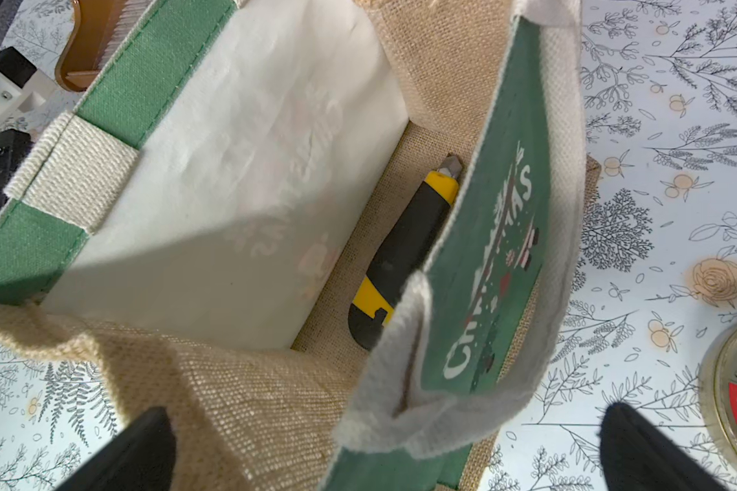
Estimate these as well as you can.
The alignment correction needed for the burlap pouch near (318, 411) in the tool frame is 2.8 cm to the left and 7.7 cm down.
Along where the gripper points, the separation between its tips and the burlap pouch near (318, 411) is 6.3 cm.
